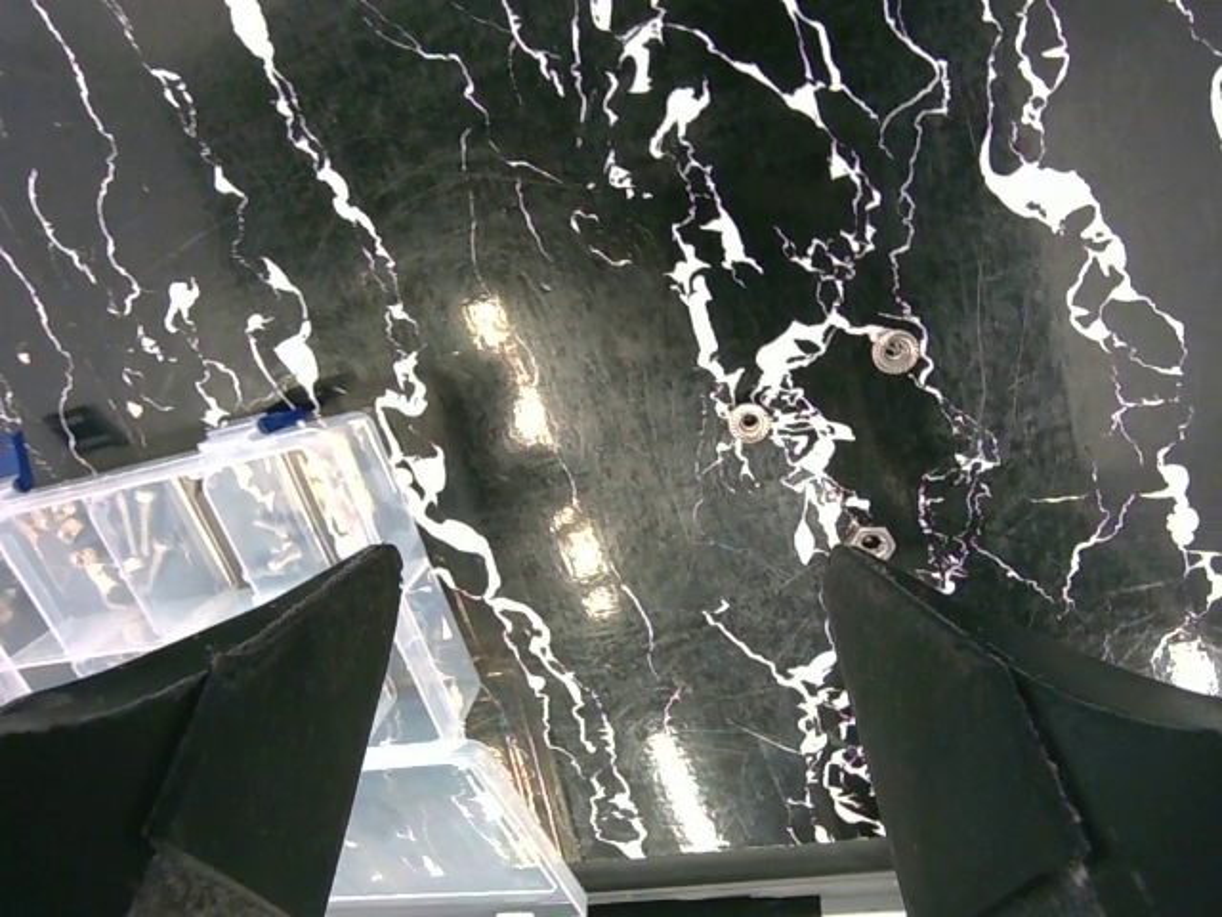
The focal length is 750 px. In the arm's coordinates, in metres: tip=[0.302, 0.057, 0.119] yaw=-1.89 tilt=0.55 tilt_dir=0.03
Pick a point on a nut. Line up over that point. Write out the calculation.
Nut: pixel (898, 348)
Spot straight below the gripper: (681, 410)
Error right in the picture: about 0.066 m
Error up in the picture: about 0.024 m
Picture right, in the arm's axes = (cos(yaw), sin(yaw)) = (cos(-1.89), sin(-1.89)) = (-0.314, -0.949)
Picture up, in the arm's axes = (-sin(yaw), cos(yaw)) = (0.949, -0.314)
Move = error right * picture right + error up * picture up = 0.066 * (-0.314, -0.949) + 0.024 * (0.949, -0.314) = (0.002, -0.070) m
Goal = tip + move = (0.302, 0.057) + (0.002, -0.070) = (0.304, -0.013) m
Length of the move = sqrt(0.002^2 + (-0.070)^2) = 0.070 m
Lined up already (within 0.02 m)? 0.070 >= 0.02, so no
